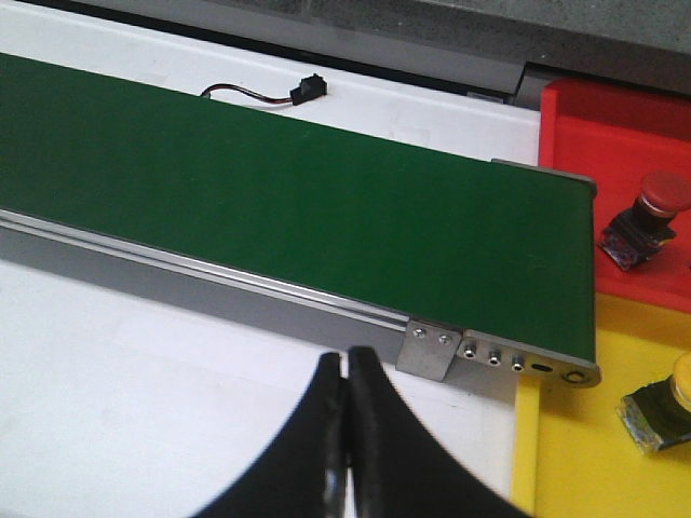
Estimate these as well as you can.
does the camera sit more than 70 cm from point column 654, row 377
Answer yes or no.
no
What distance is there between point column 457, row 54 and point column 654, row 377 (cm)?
That's roughly 34.7 cm.
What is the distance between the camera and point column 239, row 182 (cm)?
Maybe 38.3 cm.
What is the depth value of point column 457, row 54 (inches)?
Looks like 21.2 in.
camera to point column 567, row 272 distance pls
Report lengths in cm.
Roughly 34.5 cm from the viewpoint.
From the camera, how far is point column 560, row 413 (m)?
0.356 m from the camera.
